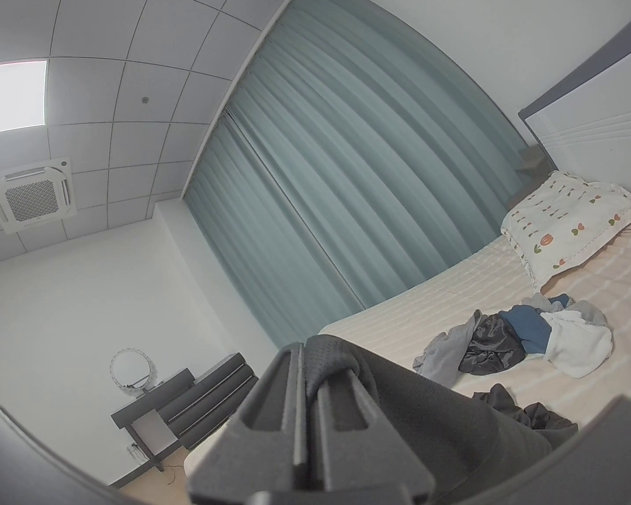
<question>Is the spot at (298, 328) at a shallower depth than the spot at (394, 275)? Write 1 for yes and 0 for no.</question>
<answer>0</answer>
<question>Is the spot at (251, 124) at a shallower depth than the spot at (211, 140)? Write 1 for yes and 0 for no.</question>
<answer>1</answer>
<question>Is the spot at (472, 149) at a shallower depth than the spot at (206, 117)? Write 1 for yes and 0 for no.</question>
<answer>1</answer>
<question>The spot at (479, 365) is less than 0.3 m from camera, true? Write 1 for yes and 0 for no.</question>
<answer>0</answer>
<question>how far between the spot at (472, 149) and the spot at (298, 328)
Answer in meters. Reply in plain English.</question>
<answer>About 2.40 m apart.</answer>
<question>The spot at (479, 365) is how far from the spot at (206, 117) in meters? Reply in plain English.</question>
<answer>Just about 2.93 m.</answer>
